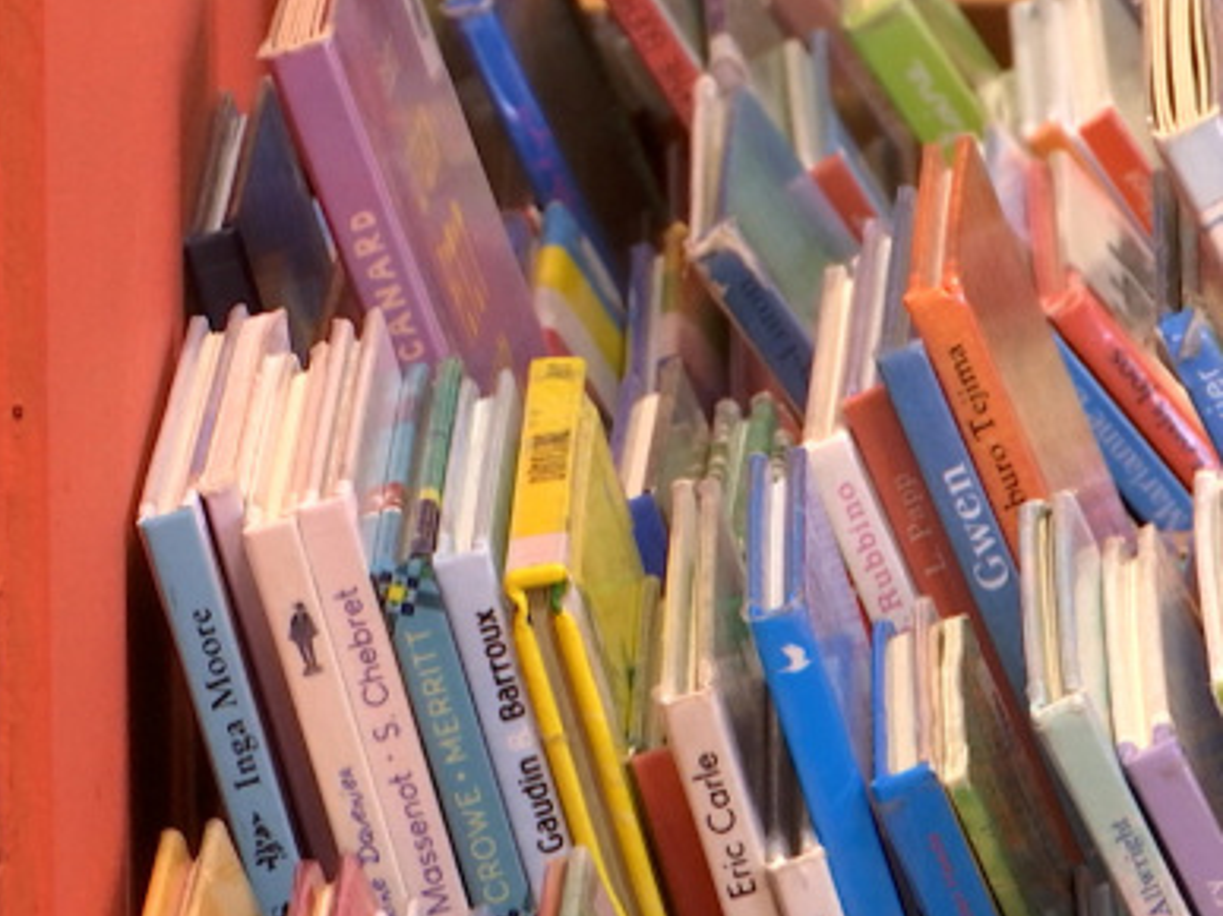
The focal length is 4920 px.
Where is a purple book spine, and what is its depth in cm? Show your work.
Position in the image: (358, 200)
Edge pixels: (295, 52), (425, 361)
Span in the image = sqrt((425 - 295)**2 + (361 - 52)**2) = 335 px
True span ~ 10.6 cm
Distance = focal length * true span / span in the image = 4920 * 10.6 / 335 = 155.7 cm
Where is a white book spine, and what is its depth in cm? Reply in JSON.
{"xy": [380, 712], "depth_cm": 140.3}
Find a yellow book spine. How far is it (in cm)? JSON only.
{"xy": [630, 844], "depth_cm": 142.6}
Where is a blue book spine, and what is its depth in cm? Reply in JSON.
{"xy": [864, 885], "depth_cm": 137.2}
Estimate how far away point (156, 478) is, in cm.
142.1
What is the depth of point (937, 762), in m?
1.37
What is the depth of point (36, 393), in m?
1.31
